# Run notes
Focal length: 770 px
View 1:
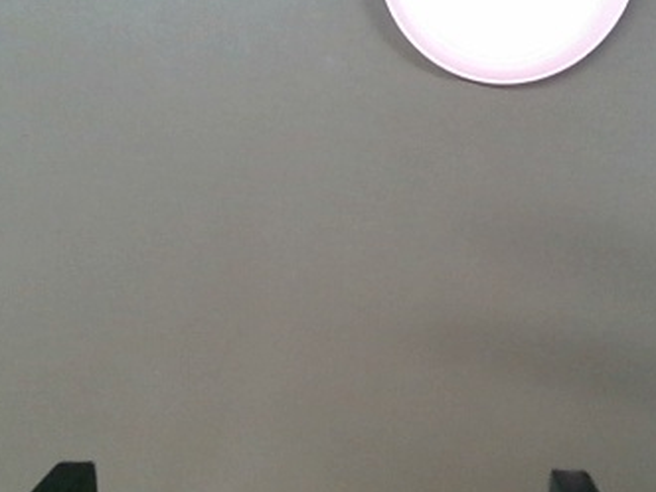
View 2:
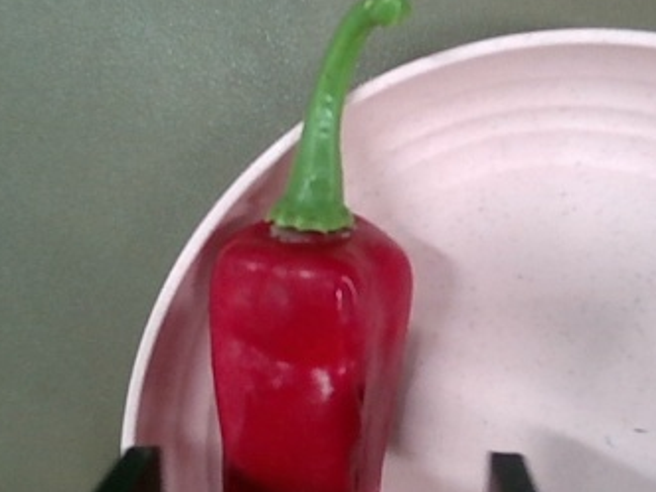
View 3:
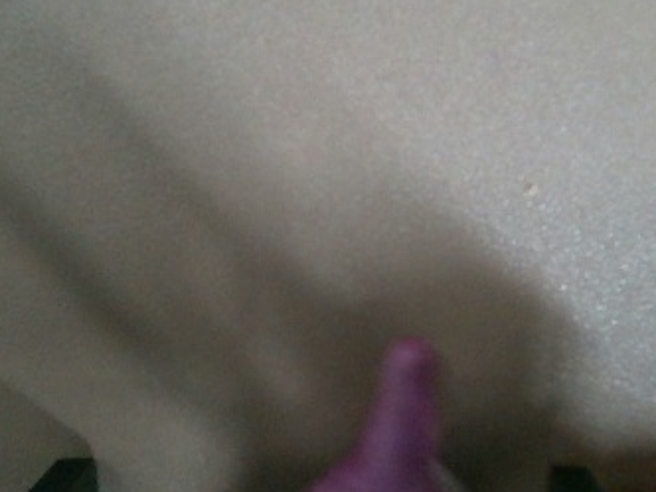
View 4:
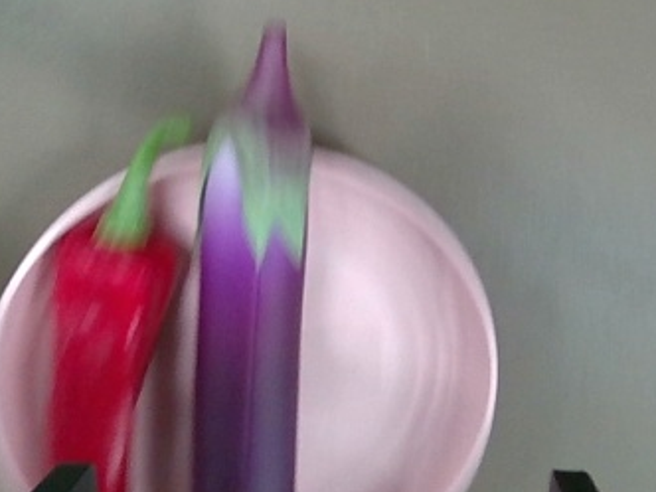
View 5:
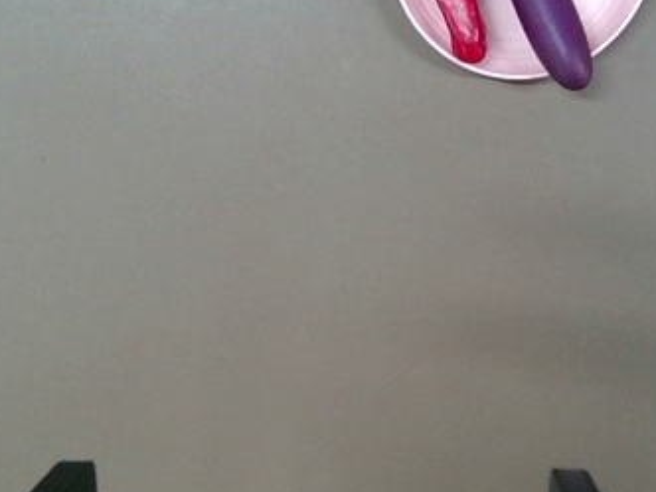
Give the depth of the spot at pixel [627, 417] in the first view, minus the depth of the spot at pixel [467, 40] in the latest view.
9.5 centimetres
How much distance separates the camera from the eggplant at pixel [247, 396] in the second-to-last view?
26.0 centimetres
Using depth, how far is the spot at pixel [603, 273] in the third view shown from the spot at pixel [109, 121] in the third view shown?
9.2 centimetres
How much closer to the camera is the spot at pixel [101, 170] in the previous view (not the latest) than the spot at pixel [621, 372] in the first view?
35.8 centimetres
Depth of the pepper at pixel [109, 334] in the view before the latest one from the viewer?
27.3 centimetres
